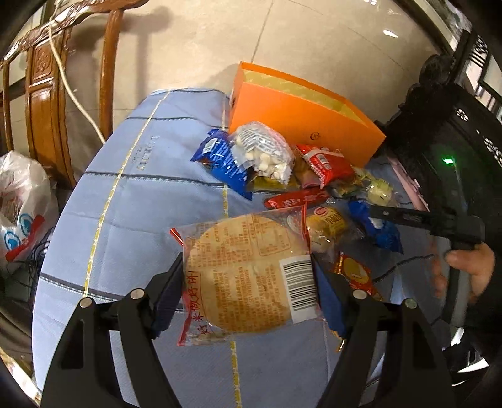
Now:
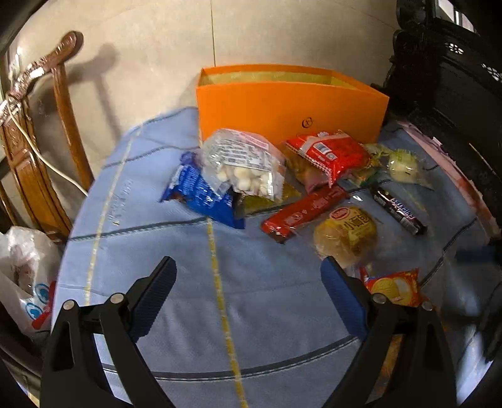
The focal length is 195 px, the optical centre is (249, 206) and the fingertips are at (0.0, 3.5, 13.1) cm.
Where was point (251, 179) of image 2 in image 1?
[269, 164]
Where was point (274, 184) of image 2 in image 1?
[285, 173]
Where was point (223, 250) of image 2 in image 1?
[234, 211]
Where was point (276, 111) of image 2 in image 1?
[296, 120]
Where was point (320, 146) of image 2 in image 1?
[321, 157]
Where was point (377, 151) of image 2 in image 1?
[362, 174]
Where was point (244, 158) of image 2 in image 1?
[271, 148]
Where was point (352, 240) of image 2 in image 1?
[332, 231]
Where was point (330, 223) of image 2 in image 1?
[315, 217]
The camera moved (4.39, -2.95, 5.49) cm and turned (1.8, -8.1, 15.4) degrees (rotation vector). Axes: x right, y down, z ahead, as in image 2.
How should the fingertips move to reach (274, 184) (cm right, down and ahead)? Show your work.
Match in image 1: (285, 173)
Lens distortion: small
With the camera's turn undone = (285, 173) rotated by (-1.8, 8.1, -15.4) degrees = (304, 166)
Shift in x = 304 − 274 = 30 px
Pixels from centre = 304 − 249 = 55 px
Depth = (focal length × move right − pixels from centre × move ahead) / shift = (195 × 4.39 − 55 × 5.49) / 30 = (856.05 − 301.95) / 30 = 554.1 / 30 = 18.5 cm
Right of the camera = (x − centre x) × depth / focal length = (274 − 249) × 18.5 / 195 = 2.4 cm
Down from the camera = (y − centre y) × depth / focal length = (184 − 206) × 18.5 / 195 = -2.1 cm
From the fingertips = (right, down, depth) − fingertips = (2.4, -2.1, 18.5) − (0.0, 3.5, 13.1) = (2.4, -5.6, 5.4) cm
Would the fingertips close on that exact spot? no
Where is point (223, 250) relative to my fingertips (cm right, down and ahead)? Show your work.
Match in image 1: (234, 211)
Lens distortion: small
With the camera's turn undone = (234, 211) rotated by (-1.8, 8.1, -15.4) degrees = (264, 217)
Shift in x = 264 − 223 = 41 px
Pixels from centre = 264 − 249 = 15 px
Depth = (focal length × move right − pixels from centre × move ahead) / shift = (195 × 4.39 − 15 × 5.49) / 41 = (856.05 − 82.35) / 41 = 773.7 / 41 = 18.9 cm
Right of the camera = (x − centre x) × depth / focal length = (223 − 249) × 18.9 / 195 = -2.5 cm
Down from the camera = (y − centre y) × depth / focal length = (250 − 206) × 18.9 / 195 = 4.3 cm
From the fingertips = (right, down, depth) − fingertips = (-2.5, 4.3, 18.9) − (0.0, 3.5, 13.1) = (-2.5, 0.8, 5.8) cm
Would the fingertips close on that exact spot? no
